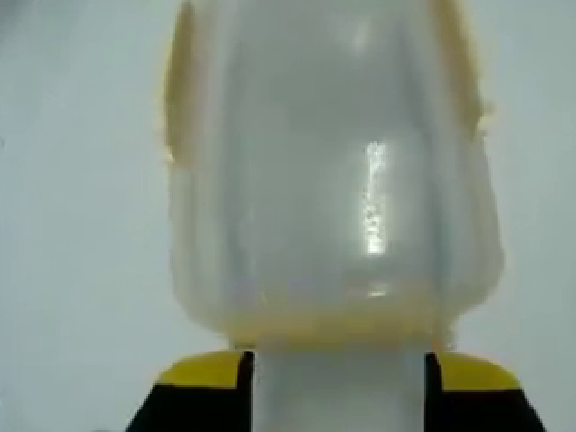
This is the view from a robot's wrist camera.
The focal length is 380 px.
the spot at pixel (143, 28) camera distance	9.5 in
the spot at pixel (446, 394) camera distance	3.2 in
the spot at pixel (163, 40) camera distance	9.2 in
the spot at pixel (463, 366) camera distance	3.6 in
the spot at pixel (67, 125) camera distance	9.3 in
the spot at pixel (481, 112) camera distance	7.2 in
